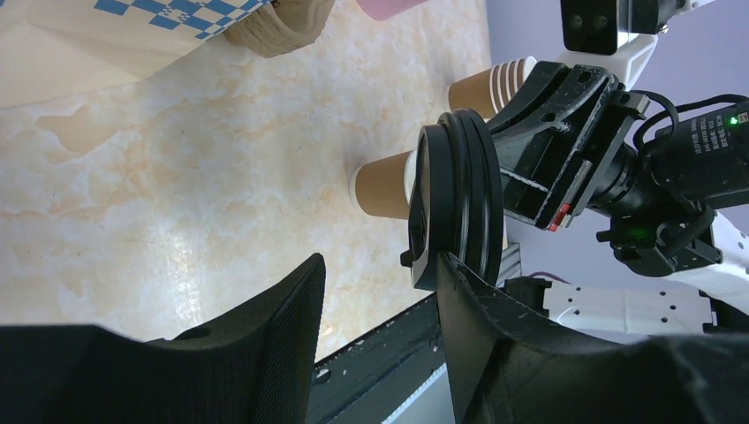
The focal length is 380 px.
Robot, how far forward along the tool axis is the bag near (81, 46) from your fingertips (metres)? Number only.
0.118

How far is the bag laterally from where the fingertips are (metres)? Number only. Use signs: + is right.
-0.162

